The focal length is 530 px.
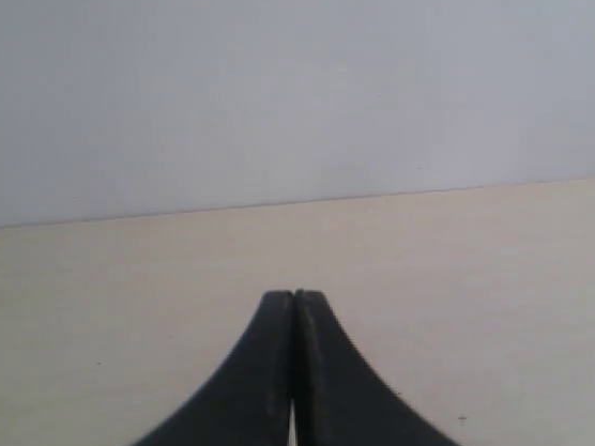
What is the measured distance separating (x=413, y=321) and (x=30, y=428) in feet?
1.209

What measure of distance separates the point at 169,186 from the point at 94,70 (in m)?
0.180

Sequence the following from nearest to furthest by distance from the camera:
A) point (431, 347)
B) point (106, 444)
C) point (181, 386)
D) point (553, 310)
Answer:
point (106, 444) → point (181, 386) → point (431, 347) → point (553, 310)

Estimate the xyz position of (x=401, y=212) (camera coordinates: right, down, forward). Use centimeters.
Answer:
(15.2, -1.6, 76.9)

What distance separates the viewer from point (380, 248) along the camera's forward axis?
2.244 feet

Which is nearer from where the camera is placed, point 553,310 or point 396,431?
point 396,431

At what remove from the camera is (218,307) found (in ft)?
1.863

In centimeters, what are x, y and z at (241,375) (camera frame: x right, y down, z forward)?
(-0.9, 2.3, 8.2)

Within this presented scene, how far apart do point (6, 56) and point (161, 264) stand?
11.11 inches

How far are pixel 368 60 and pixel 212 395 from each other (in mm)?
659

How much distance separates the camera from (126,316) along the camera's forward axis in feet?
1.793

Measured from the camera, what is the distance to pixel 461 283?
0.633 meters

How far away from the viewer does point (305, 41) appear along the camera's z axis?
0.643 m

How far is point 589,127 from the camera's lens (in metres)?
0.867

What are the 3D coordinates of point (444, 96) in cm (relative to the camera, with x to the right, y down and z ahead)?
(21.1, -18.1, 75.0)

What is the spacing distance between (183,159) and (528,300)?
45.5cm

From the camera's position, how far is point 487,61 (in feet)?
2.414

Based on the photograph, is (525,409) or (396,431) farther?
(525,409)

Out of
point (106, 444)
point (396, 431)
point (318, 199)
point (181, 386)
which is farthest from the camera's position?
point (318, 199)

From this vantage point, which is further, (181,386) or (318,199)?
(318,199)

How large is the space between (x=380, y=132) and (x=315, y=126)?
102 mm

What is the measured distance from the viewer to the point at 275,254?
2.159 feet

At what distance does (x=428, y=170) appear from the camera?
2.699 feet
